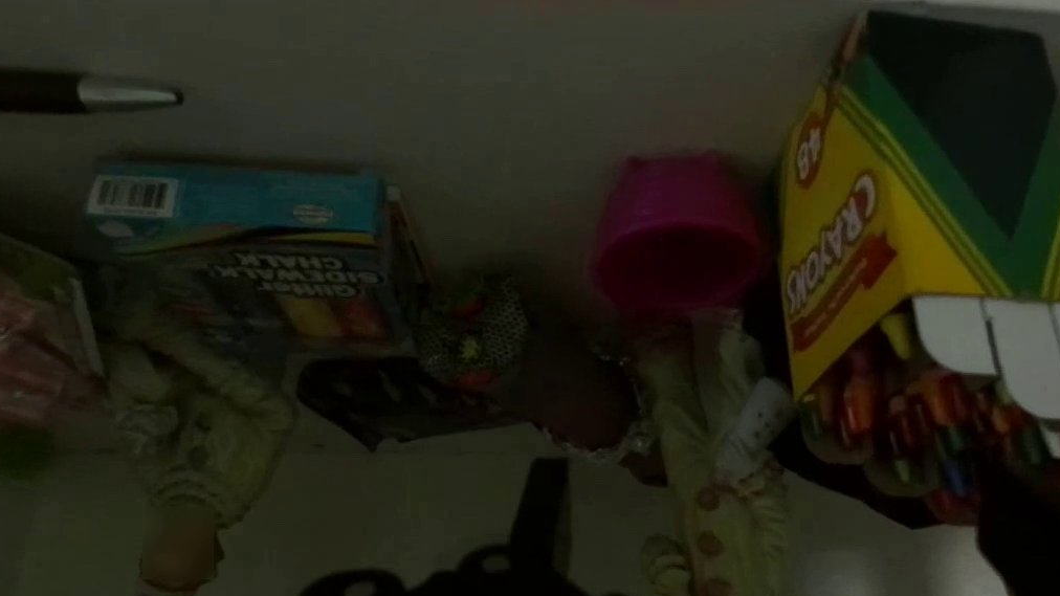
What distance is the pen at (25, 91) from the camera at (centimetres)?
20.8
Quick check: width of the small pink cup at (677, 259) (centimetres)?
5.0
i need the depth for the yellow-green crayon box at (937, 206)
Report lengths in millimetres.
177
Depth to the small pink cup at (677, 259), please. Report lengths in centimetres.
27.5
